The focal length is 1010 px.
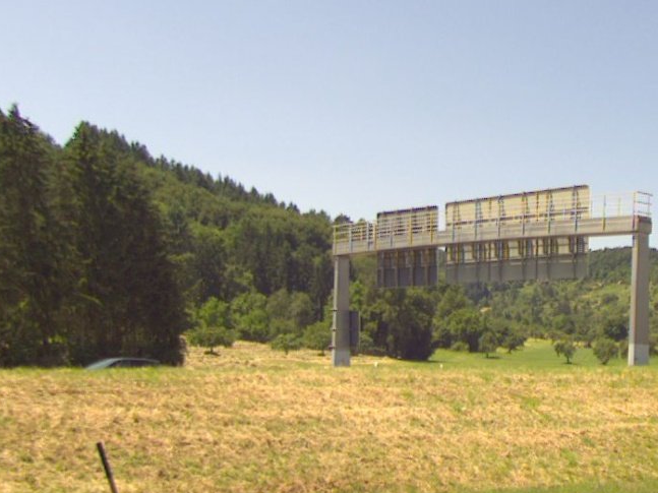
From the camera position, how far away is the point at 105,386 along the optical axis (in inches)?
689

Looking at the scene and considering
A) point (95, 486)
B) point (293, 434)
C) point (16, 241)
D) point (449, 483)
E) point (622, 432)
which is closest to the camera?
point (95, 486)

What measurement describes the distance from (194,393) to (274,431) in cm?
211

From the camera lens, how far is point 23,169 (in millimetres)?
82642

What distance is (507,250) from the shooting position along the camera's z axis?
4853 cm

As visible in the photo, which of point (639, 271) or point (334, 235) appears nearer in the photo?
point (639, 271)

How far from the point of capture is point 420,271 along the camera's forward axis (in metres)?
53.2

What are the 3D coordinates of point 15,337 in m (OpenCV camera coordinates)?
(-24.27, 7.04, 81.61)

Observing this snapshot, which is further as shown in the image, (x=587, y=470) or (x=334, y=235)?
(x=334, y=235)

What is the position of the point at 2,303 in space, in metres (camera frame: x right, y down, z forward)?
(-24.36, 4.29, 79.08)

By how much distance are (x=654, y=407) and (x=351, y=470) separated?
1053 centimetres

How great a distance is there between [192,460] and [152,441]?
78 cm

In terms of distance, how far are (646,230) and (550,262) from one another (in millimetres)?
6002

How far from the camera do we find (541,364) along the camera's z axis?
30.0m

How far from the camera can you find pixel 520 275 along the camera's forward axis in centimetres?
4784

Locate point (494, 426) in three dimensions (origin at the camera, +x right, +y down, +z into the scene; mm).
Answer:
(3203, 3307, 18994)

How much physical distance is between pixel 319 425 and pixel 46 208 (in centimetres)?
6844

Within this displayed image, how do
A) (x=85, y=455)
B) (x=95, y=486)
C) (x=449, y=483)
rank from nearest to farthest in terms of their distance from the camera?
(x=95, y=486) < (x=85, y=455) < (x=449, y=483)

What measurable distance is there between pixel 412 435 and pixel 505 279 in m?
32.0

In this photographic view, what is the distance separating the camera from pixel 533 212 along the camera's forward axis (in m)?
47.3

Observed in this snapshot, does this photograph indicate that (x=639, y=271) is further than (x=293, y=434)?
Yes

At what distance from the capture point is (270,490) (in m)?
13.7

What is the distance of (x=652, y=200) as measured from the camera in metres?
41.8
